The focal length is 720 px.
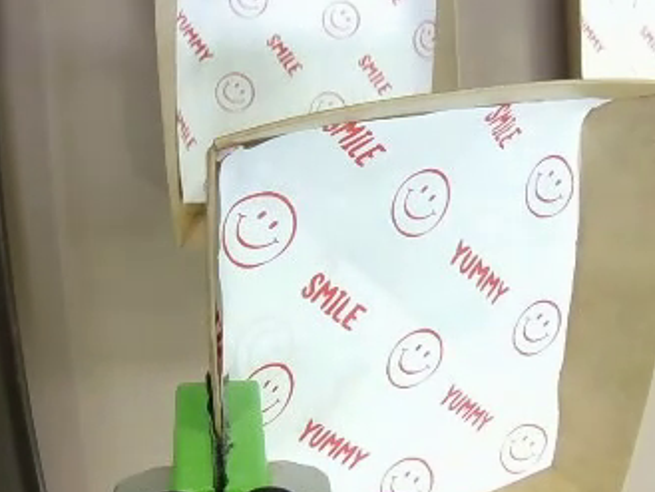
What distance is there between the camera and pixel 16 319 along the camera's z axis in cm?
32.6

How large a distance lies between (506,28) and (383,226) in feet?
0.782

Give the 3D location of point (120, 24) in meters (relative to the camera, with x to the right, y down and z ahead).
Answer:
(-0.093, -0.101, 0.309)

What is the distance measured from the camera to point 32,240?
1.056ft

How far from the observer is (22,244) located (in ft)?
1.054

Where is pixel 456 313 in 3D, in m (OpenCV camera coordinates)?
(0.032, 0.017, 0.176)

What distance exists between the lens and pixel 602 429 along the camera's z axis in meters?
0.210

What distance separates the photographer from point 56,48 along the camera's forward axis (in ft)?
0.999

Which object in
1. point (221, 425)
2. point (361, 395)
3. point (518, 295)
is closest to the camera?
point (221, 425)

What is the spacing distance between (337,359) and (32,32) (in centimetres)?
23.1

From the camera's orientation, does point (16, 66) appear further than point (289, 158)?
Yes

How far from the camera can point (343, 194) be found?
0.150 metres

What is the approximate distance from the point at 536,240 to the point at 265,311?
0.258 feet

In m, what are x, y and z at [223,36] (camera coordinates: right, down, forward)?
(-0.046, -0.095, 0.317)

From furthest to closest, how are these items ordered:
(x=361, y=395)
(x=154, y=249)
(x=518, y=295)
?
(x=154, y=249)
(x=518, y=295)
(x=361, y=395)

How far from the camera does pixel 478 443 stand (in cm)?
19.8

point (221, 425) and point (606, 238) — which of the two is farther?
point (606, 238)

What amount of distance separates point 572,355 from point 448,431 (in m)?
0.046

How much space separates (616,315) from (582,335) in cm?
1.2

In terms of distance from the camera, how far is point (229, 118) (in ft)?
1.072

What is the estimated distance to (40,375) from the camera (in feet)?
1.108

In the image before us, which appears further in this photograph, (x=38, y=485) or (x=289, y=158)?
(x=38, y=485)

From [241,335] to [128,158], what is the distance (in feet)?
0.662
